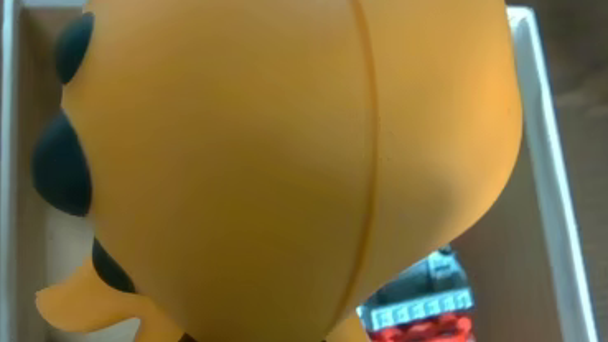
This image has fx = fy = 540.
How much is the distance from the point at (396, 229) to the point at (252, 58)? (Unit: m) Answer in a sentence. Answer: It's about 0.029 m.
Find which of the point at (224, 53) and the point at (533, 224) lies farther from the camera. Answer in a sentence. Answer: I'd go with the point at (533, 224).
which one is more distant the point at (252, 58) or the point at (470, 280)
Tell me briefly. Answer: The point at (470, 280), I'd say.
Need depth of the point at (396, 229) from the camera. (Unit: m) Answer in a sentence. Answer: I'd estimate 0.071 m.
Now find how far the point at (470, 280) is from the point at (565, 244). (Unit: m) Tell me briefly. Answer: Estimated: 0.055 m.
